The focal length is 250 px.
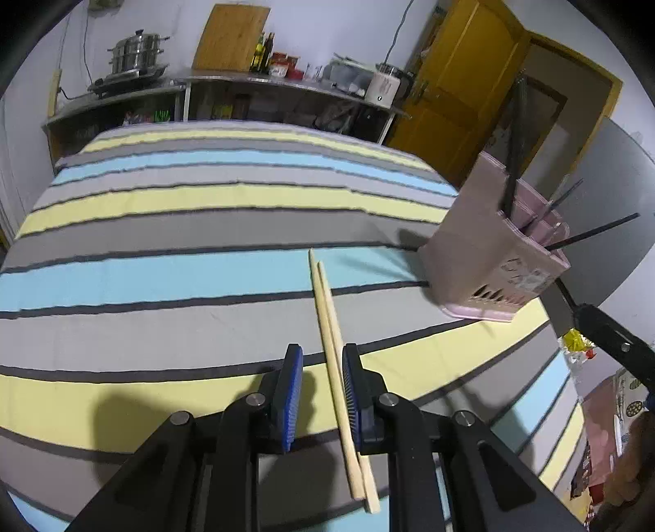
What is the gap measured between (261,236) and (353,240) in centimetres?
9.2

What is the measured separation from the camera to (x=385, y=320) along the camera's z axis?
0.199 m

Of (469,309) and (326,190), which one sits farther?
(326,190)

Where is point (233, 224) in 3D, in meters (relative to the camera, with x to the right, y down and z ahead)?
(-0.084, -0.057, 0.215)

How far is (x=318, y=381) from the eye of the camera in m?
0.153

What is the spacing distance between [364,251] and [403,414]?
19.1 centimetres

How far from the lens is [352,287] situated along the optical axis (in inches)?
8.29

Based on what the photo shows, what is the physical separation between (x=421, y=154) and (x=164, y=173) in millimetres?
1657

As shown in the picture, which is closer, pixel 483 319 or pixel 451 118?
pixel 483 319

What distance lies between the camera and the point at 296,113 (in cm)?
121.0

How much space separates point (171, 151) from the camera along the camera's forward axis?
270mm

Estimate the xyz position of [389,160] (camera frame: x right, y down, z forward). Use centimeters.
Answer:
(13.6, -26.0, 46.3)

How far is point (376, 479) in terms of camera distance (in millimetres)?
119

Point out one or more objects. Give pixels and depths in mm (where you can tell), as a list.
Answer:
- steel shelf (287,88)
- steamer pot (135,53)
- yellow door (459,90): 1042 mm
- striped tablecloth (184,229): 195 mm

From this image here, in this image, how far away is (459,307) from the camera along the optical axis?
0.226 metres

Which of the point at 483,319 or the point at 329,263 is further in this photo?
the point at 483,319

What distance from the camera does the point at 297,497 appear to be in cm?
10.3

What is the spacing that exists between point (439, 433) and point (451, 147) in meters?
1.955
